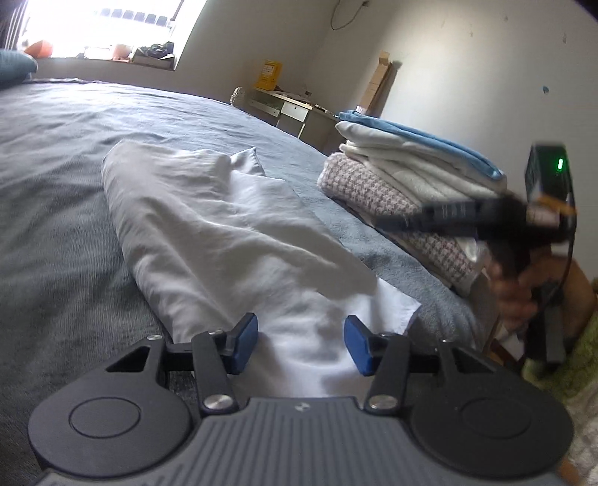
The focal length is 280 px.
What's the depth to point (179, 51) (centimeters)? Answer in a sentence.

Point (179, 51) appears at a camera distance of 161.9 centimeters.

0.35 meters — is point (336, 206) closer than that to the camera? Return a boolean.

False

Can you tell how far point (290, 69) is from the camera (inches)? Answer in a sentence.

The distance from the camera to point (290, 69) is 82.9 inches.

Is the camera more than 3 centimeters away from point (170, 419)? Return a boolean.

True

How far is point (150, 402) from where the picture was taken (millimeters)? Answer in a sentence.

Point (150, 402) is at a depth of 56 millimeters.

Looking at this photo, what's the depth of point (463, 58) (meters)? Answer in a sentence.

From the lens, point (463, 58) is about 1.305 meters away.

